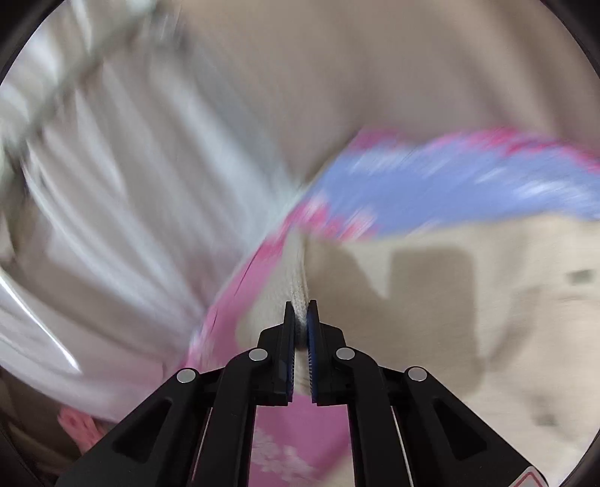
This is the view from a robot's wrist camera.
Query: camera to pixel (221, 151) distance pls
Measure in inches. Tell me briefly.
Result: 10 inches.
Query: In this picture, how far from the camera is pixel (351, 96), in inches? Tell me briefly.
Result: Depth: 11 inches.
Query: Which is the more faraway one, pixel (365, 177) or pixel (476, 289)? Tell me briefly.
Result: That's pixel (365, 177).
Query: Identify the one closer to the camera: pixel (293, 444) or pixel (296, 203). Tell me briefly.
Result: Pixel (293, 444) is closest.
